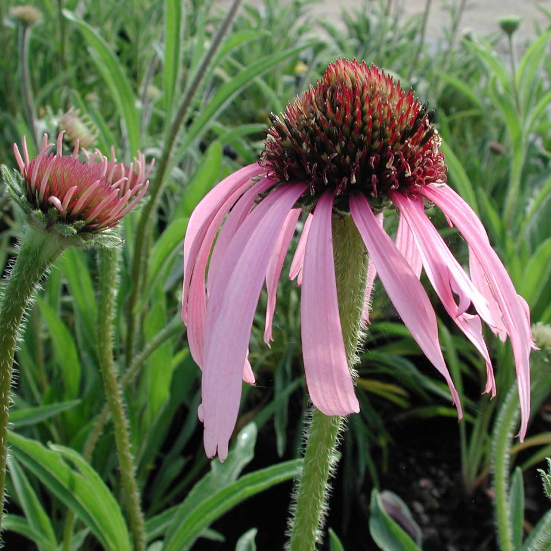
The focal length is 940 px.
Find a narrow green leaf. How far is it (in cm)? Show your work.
Pixel: (112, 78)
Opposite edges: (66, 9), (138, 147)
Size in the image = sqrt((138 - 66)^2 + (147 - 9)^2) = 156 px
Real size: about 5.0 cm
Depth = focal length * real size / size in the image = 940 * 5.0 / 156 = 30.1 cm
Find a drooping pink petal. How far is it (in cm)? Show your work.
Pixel: (237, 314)
Opposite edges: (208, 455), (277, 188)
Size in the image = sqrt((277 - 208)^2 + (455 - 188)^2) = 276 px
Real size: about 4.6 cm
Depth = focal length * real size / size in the image = 940 * 4.6 / 276 = 15.7 cm
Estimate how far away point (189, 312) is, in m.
0.181
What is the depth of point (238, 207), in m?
0.180
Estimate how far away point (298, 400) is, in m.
0.350
